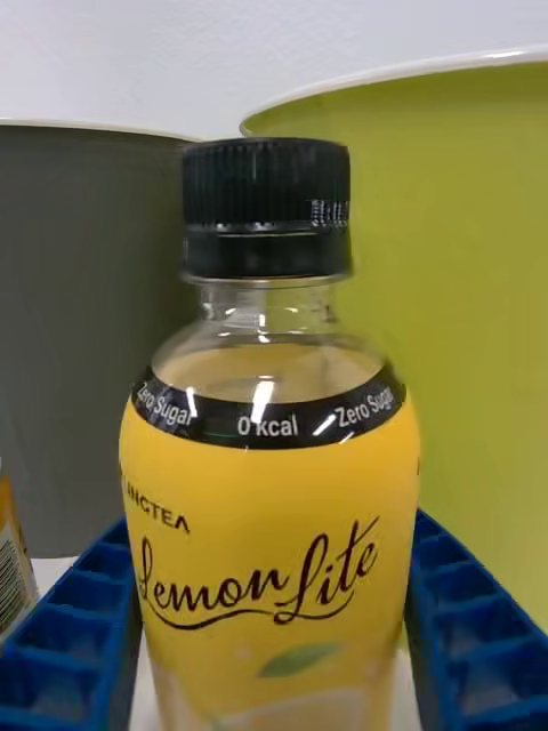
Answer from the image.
Between the spot at pixel x=442, y=410 and the gray bin at x=81, y=342, the one that lies farther from the camera is the gray bin at x=81, y=342.
The range from the camera to the light green bin at x=480, y=284 is 129 mm.
Seen from the camera, the spot at pixel x=441, y=492 lies at a depth of 166 mm.
From the viewpoint of this photo, the spot at pixel x=26, y=432 is 226 mm away.
The z-distance from the camera to the spot at pixel x=430, y=283 is 133 mm.
From the lens, the spot at pixel x=225, y=87 is about 306 mm away.
The picture puts the spot at pixel x=530, y=152 at a depth of 110 mm.
